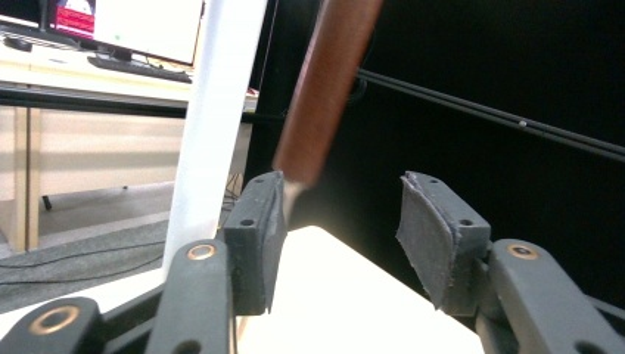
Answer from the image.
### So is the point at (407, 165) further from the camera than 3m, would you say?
no

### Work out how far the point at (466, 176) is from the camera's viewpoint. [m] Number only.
1.12

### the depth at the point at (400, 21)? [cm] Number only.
120

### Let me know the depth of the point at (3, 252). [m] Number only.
1.20

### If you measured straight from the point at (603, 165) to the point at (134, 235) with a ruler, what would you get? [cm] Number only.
183

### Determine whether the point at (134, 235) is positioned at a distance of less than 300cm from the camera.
yes

